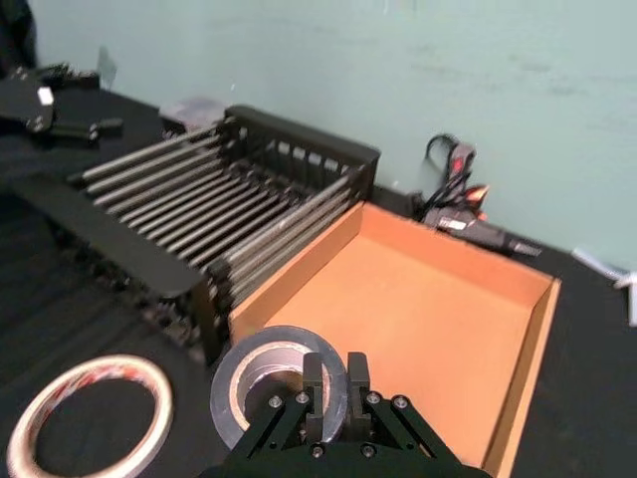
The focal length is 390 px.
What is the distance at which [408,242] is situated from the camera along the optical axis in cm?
40.9

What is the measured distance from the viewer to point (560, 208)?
41.8 centimetres

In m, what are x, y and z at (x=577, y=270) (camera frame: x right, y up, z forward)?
(0.273, -0.027, 0.413)

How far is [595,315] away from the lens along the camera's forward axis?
0.363 m

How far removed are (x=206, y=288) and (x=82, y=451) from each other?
0.128 m

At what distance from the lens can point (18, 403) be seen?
267 millimetres

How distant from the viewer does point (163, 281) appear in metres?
0.245

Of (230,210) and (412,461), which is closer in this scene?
(412,461)

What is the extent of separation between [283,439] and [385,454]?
3.8 cm

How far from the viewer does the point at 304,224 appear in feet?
1.142

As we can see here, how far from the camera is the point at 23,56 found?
0.927 m

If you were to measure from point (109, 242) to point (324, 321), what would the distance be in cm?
17.9

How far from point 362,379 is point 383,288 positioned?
0.220m

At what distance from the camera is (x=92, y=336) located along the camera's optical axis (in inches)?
12.42

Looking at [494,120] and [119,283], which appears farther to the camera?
[494,120]

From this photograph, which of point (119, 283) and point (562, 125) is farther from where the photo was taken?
point (562, 125)

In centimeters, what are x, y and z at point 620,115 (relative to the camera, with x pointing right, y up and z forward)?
(26.9, 11.7, 34.9)
